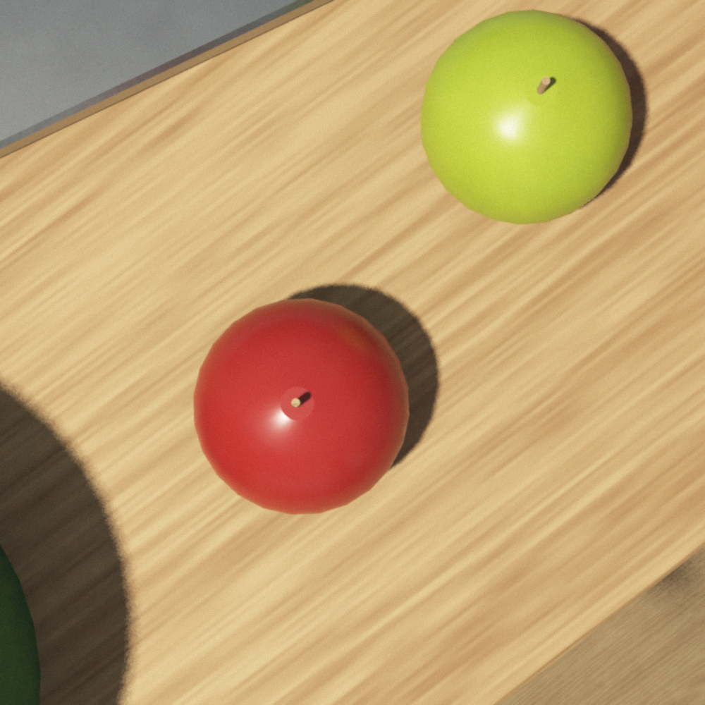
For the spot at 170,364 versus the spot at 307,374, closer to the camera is the spot at 307,374.
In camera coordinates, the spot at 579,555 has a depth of forty-two centimetres.
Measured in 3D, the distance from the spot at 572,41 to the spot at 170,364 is eighteen centimetres.
